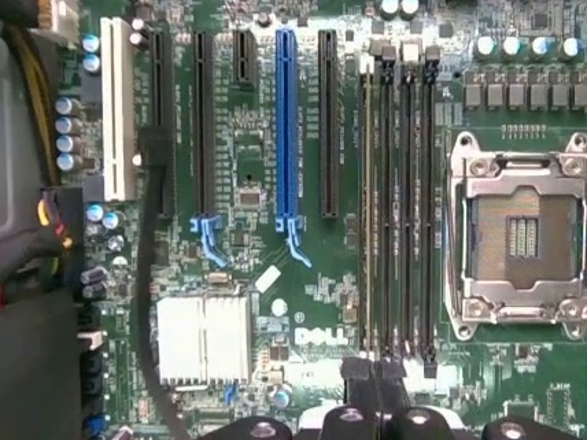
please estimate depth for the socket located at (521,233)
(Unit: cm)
It's 25.7 centimetres away.
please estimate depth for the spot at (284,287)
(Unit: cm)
It's 27.5 centimetres away.
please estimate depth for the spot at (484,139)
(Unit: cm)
It's 25.8 centimetres away.
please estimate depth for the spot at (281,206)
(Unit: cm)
It's 26.3 centimetres away.
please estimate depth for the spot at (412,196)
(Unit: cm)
It's 26.2 centimetres away.
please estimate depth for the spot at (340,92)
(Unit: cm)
It's 26.4 centimetres away.
